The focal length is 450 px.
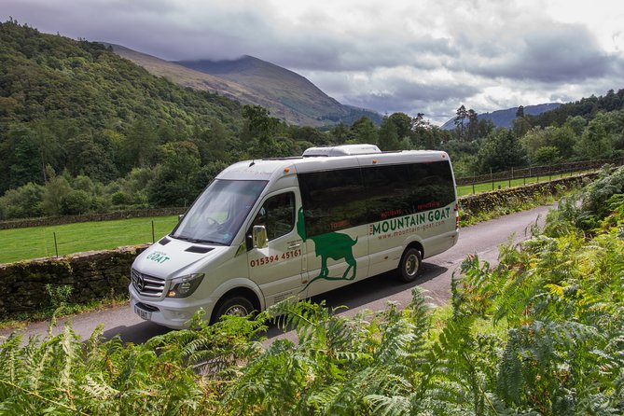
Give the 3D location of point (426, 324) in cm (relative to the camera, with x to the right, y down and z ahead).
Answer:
(68, 69, 266)

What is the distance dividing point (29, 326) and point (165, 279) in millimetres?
4316

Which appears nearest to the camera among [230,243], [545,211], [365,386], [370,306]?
[365,386]

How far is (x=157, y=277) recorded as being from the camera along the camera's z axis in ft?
23.7

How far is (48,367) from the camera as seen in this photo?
7.58 ft

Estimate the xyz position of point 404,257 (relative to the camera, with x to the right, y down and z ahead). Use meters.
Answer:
(2.12, 1.15, 10.29)

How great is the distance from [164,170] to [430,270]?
234 feet

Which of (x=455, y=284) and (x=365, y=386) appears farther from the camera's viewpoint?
(x=455, y=284)

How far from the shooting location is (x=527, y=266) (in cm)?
762

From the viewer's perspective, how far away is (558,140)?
75000mm

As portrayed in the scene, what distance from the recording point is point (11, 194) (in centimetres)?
7806

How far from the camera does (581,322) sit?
7.28ft

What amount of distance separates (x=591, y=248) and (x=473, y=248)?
7682 mm

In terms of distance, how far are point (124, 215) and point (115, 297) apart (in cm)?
5132

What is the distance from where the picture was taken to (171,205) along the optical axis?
72.1m

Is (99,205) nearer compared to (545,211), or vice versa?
(545,211)

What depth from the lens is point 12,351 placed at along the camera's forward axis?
227cm

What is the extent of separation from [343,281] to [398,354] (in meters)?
6.89

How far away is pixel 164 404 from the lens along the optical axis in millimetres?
2070

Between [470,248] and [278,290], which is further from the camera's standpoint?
[470,248]

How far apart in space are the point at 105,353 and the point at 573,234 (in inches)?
304

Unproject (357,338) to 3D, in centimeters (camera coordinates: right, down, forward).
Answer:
(27, 77, 264)

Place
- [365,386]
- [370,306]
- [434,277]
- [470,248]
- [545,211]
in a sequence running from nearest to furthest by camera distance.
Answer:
[365,386]
[370,306]
[434,277]
[470,248]
[545,211]
